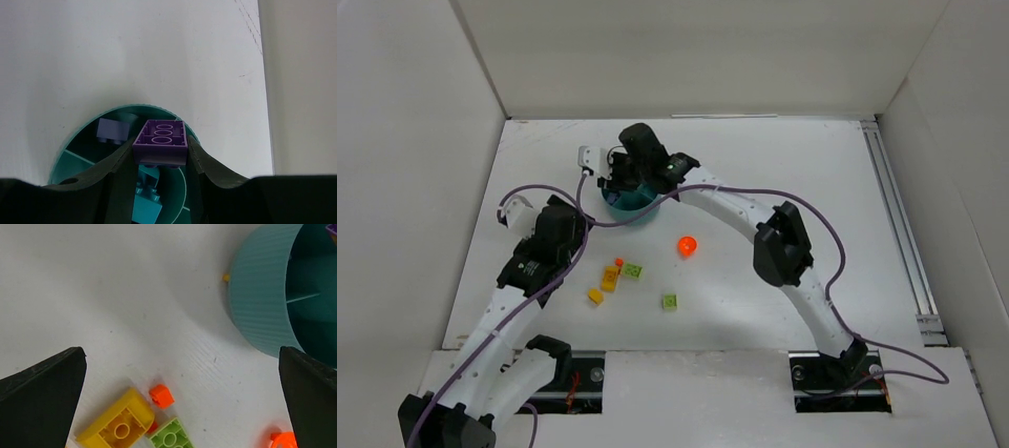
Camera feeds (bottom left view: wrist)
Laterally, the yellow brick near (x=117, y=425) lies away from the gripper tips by 5 cm left.
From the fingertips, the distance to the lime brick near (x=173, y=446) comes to 18 cm.
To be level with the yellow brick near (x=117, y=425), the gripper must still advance 2 cm.
